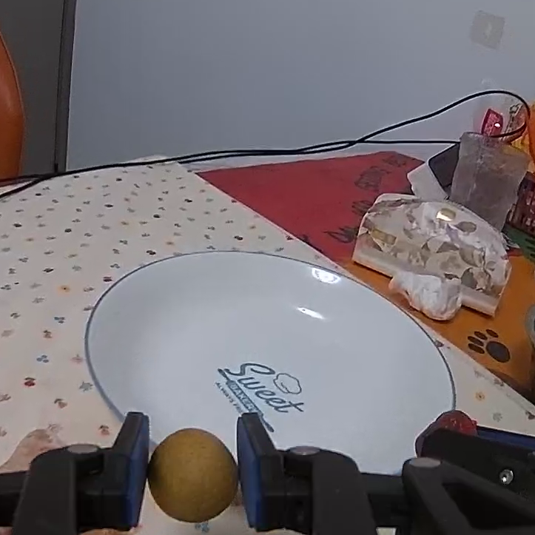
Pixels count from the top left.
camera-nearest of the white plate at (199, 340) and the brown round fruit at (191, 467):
the brown round fruit
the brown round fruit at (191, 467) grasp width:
0.024 metres
